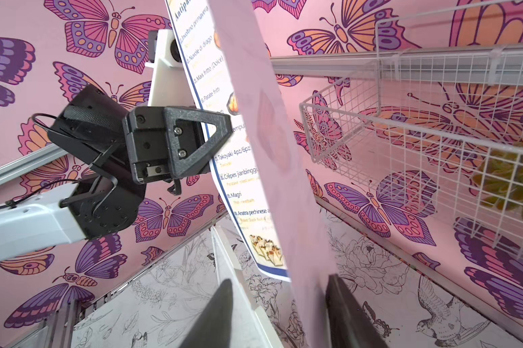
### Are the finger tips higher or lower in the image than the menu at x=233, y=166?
Lower.

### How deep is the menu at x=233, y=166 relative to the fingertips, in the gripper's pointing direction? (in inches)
4.8 inches.

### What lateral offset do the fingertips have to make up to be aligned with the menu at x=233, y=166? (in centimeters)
Left: 4.5 centimeters.

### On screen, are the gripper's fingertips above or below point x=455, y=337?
Above.

